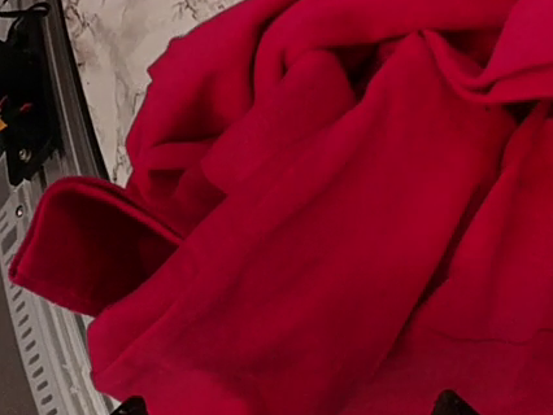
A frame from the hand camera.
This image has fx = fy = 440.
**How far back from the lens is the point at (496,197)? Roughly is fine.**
Estimated at 10 centimetres.

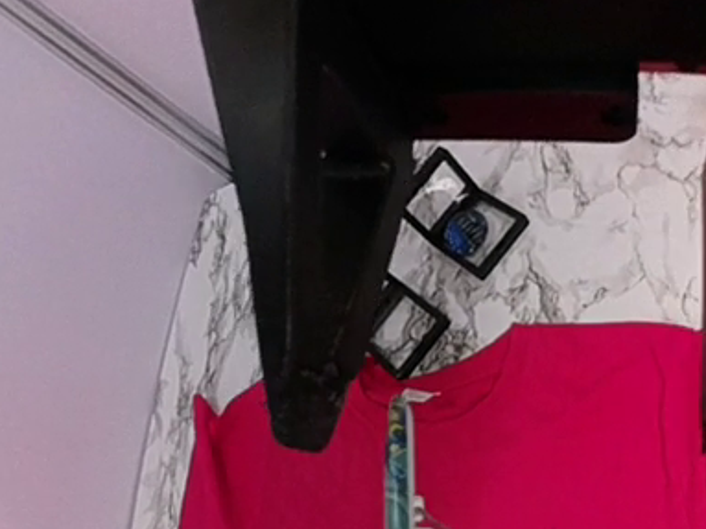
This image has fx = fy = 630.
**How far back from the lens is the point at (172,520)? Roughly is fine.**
Estimated at 65 centimetres.

